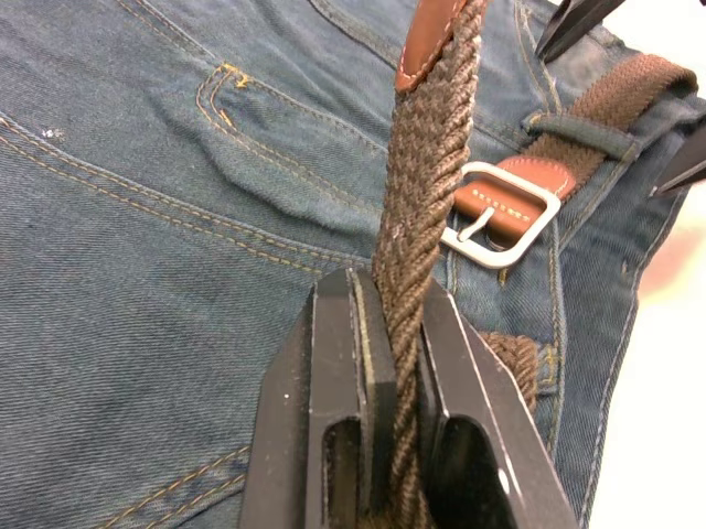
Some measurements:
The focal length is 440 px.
- So is the dark-brown woven braided belt seen at (425, 187) further from the camera than 16 centimetres, would you say? (Y/N)
- N
- I'd like the distance from the camera to the spot at (74, 186). Measure in centimetres. A rough figure will do. Answer in a sentence.
- The camera depth at the spot at (74, 186) is 17 centimetres.
- is the spot at (388, 222) further away than 6 centimetres from cam
(Y/N)
- Y
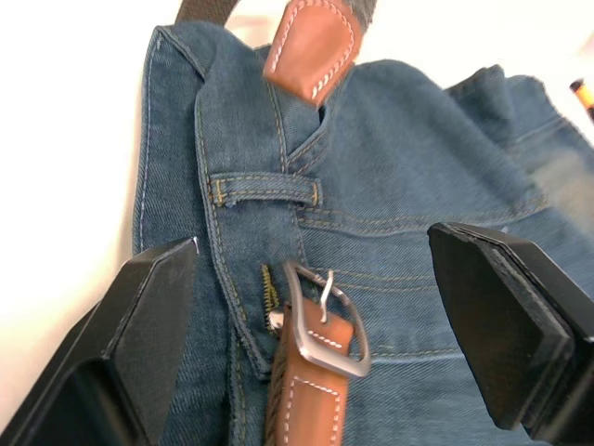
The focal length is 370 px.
- So is the silver buckle seen at (325, 321) further from the camera than 26 centimetres, would you say? (Y/N)
- N
- I'd like the distance from the camera to the spot at (150, 334). Measure in centimetres. A rough figure will do. Answer in a sentence.
- The camera depth at the spot at (150, 334) is 7 centimetres.
- is the spot at (333, 118) further away than 44 centimetres from cam
(Y/N)
- N
